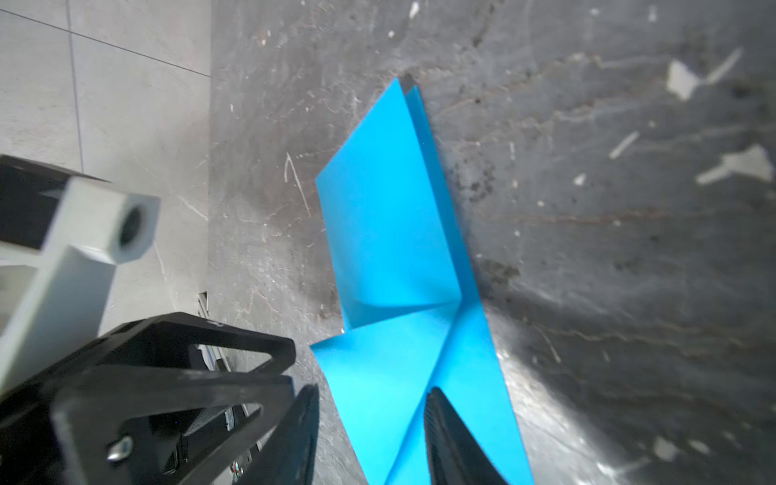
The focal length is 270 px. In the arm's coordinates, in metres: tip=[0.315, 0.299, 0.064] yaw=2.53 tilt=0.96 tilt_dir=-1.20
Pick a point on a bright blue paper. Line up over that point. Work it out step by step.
Bright blue paper: at (416, 342)
Where the gripper would land: (445, 360)
Error right in the picture ~ -0.012 m
Error up in the picture ~ 0.006 m
Picture right, in the arm's axes = (cos(yaw), sin(yaw)) = (cos(2.53), sin(2.53)) = (-0.819, 0.574)
Picture up, in the arm's axes = (-sin(yaw), cos(yaw)) = (-0.574, -0.819)
Move = error right * picture right + error up * picture up = -0.012 * (-0.819, 0.574) + 0.006 * (-0.574, -0.819) = (0.006, -0.012) m
Target = tip + move = (0.315, 0.299) + (0.006, -0.012) = (0.321, 0.287) m
Distance to move = sqrt(0.006**2 + (-0.012)**2) = 0.013 m
Lined up before the move (within 0.02 m)? 0.013 < 0.02, so yes
